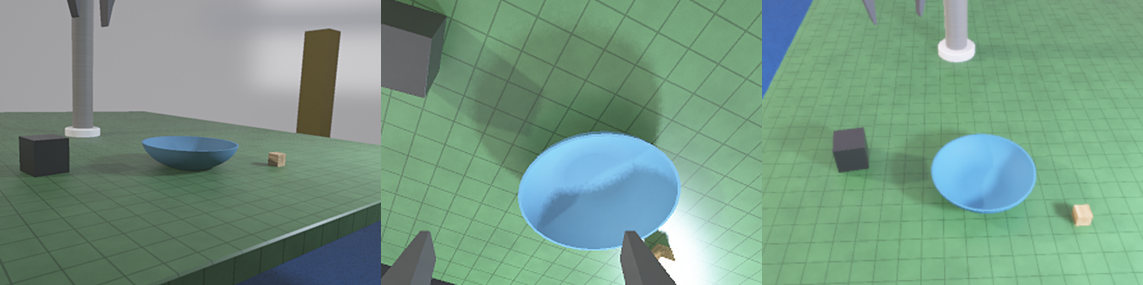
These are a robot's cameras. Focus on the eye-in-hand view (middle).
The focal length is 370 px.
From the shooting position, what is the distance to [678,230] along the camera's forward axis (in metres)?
0.494

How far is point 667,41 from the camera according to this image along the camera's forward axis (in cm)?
34.6

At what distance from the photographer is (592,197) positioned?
1.470 feet

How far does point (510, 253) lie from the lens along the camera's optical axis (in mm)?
511

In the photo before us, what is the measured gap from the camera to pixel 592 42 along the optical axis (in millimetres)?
343

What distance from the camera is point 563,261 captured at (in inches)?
20.65

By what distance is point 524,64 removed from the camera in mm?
351

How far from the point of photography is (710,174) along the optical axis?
0.440m

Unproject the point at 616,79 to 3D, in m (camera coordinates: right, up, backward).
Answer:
(0.042, 0.059, -0.365)

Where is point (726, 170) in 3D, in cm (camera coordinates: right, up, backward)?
(17.3, -3.2, -43.7)

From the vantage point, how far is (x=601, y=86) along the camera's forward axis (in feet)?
1.208
